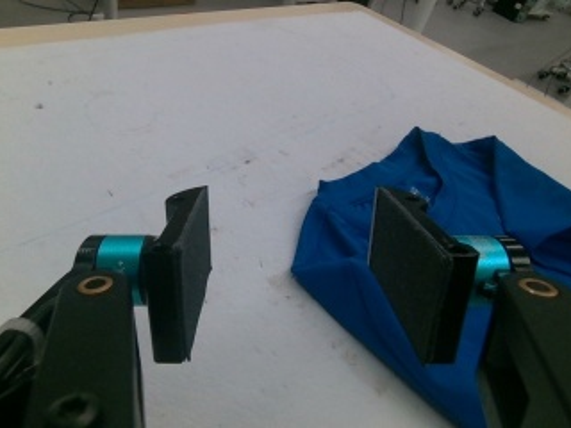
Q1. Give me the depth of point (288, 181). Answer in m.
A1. around 0.269 meters

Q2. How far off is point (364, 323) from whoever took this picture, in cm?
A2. around 19.5 centimeters

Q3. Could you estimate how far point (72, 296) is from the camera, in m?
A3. around 0.064 meters

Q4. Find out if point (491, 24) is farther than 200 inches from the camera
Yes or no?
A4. no

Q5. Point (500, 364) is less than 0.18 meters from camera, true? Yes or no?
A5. yes

